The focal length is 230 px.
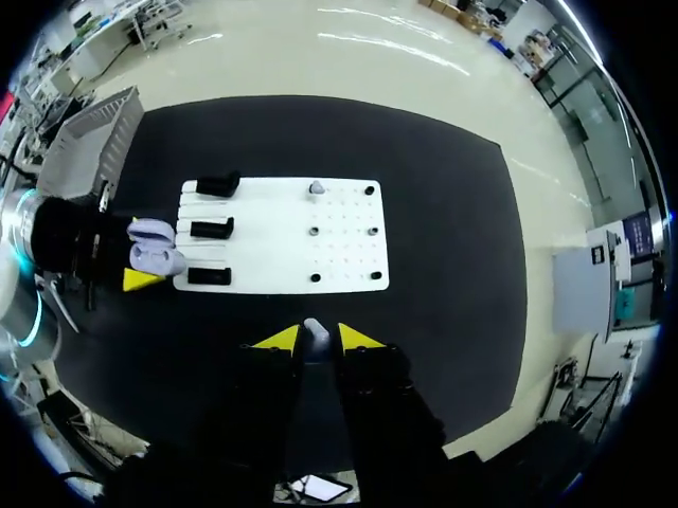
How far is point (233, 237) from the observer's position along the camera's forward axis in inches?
10.91

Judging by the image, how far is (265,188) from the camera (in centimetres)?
29.5

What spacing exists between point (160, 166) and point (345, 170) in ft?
1.016

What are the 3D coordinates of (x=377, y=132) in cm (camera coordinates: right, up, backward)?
(8.8, 19.7, -34.4)

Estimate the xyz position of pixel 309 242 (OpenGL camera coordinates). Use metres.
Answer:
(-0.021, 0.006, -0.290)

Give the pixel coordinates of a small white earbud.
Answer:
(316, 327)

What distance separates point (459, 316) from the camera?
30.2 centimetres

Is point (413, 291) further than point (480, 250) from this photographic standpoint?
No

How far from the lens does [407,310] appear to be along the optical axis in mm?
294

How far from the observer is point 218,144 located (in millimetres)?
302

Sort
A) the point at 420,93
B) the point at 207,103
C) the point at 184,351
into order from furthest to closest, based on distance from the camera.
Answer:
1. the point at 420,93
2. the point at 207,103
3. the point at 184,351

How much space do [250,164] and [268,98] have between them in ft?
0.486

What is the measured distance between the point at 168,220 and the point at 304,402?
12.75 inches

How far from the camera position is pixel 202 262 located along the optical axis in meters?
0.266

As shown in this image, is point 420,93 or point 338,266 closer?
point 338,266

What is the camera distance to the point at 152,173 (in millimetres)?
278

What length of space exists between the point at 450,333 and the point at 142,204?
1.754ft

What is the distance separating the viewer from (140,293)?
244 millimetres
